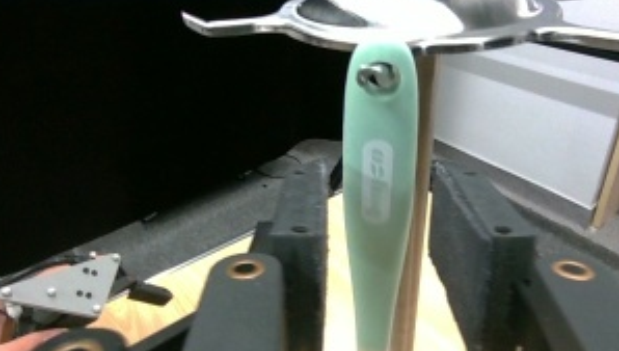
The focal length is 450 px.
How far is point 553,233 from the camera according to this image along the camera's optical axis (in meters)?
1.518

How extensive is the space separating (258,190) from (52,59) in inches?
33.03

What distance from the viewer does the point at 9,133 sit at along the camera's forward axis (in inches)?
50.17

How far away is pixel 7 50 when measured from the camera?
3.911ft

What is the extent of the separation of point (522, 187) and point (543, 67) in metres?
0.475

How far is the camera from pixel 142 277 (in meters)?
1.452

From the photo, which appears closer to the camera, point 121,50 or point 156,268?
point 121,50

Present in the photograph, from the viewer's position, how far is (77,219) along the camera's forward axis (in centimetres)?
149.4

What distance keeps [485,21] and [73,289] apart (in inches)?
14.74

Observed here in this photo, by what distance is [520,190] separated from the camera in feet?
5.556

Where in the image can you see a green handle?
(379, 190)

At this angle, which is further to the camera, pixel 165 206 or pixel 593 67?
pixel 165 206

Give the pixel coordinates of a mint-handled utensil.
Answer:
[379,231]

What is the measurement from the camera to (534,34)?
104 mm

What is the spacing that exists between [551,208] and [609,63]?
57.5 cm

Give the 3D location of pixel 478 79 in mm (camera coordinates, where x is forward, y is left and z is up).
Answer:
(1681, -650, 367)

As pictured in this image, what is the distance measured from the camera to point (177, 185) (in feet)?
5.439

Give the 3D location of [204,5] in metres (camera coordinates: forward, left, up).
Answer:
(1.434, 0.327, 0.536)

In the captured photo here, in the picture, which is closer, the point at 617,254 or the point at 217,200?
the point at 617,254
